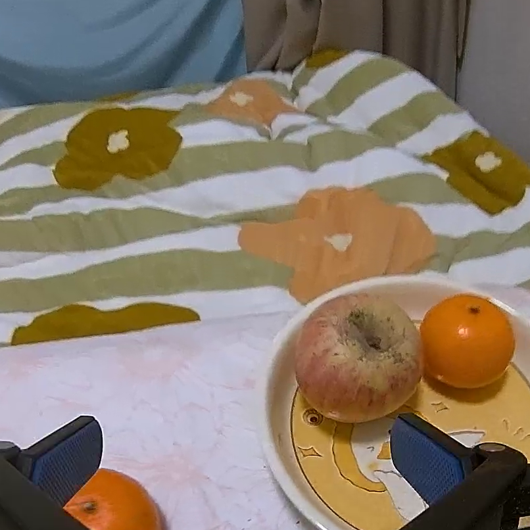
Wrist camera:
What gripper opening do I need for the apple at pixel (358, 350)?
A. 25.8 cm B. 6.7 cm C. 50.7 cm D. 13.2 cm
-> B
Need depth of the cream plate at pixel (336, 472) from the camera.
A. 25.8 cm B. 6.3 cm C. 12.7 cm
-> A
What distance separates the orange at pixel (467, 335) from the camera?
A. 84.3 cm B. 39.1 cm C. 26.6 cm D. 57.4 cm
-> C
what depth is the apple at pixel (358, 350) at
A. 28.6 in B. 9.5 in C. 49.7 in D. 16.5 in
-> B
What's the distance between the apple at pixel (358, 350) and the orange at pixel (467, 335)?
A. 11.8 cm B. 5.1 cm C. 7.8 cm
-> C
